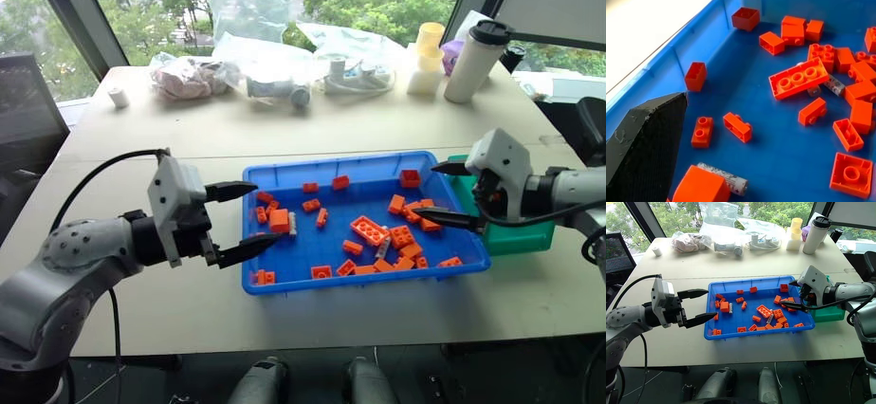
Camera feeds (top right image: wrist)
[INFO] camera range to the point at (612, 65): 0.38 metres
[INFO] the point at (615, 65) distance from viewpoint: 0.38 metres
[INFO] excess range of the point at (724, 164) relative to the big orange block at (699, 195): 0.05 metres
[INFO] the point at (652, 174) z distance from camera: 0.07 metres
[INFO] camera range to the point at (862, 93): 0.27 metres
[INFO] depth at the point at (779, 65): 0.34 metres
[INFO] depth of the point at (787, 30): 0.36 metres
